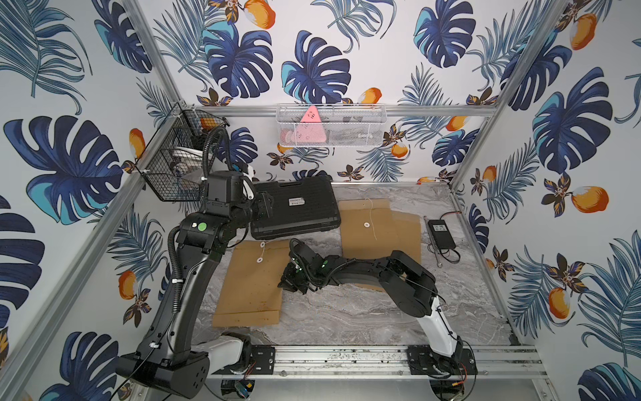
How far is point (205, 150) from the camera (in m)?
0.45
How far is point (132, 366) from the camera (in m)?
0.37
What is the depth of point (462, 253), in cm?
99.9
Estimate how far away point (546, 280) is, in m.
0.74
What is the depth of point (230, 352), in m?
0.61
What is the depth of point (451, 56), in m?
0.82
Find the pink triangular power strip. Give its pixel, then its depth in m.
(310, 129), 0.930 m
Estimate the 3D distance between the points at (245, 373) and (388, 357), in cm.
43.4
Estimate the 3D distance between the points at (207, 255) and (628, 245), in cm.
86.3
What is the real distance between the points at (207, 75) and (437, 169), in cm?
106.1
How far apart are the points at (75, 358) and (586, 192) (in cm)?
127.1
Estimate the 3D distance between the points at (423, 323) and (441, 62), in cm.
82.0
